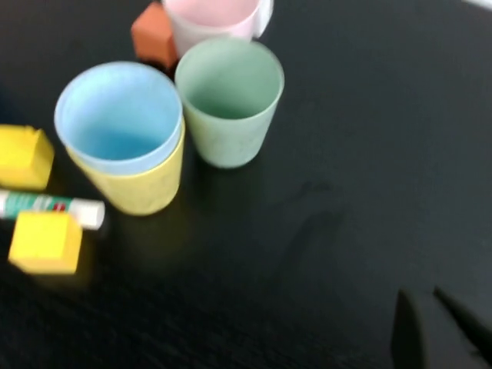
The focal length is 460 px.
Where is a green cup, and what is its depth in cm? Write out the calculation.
Position in the image: (229, 104)
Opposite edges: (216, 38), (254, 157)
Size in pixels = sqrt((254 - 216)^2 + (157 - 38)^2) = 125 px
True size ≈ 10.3 cm
Distance = focal length * true size / size in pixels = 460 * 10.3 / 125 = 37.9 cm
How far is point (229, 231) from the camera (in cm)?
37.9
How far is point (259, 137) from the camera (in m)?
0.371
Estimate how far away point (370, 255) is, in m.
0.379
